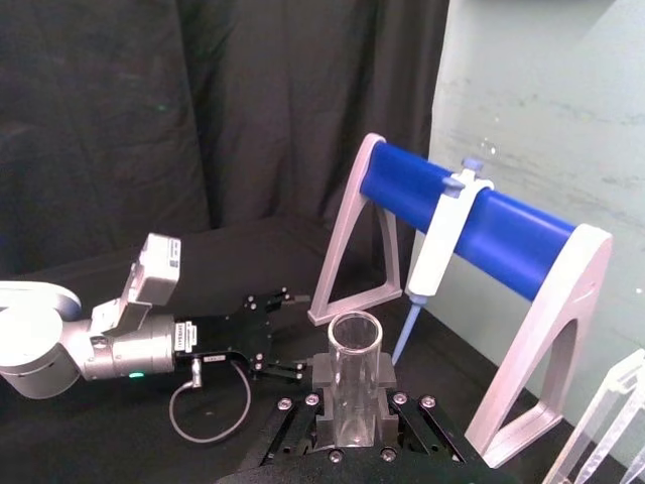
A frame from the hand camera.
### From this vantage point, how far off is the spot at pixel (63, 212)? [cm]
67.4

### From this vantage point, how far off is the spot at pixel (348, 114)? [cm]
81.7

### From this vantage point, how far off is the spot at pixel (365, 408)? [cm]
14.2

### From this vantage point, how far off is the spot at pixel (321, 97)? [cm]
78.2

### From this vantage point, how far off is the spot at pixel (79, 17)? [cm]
55.2

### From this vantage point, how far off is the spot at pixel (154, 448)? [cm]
41.9

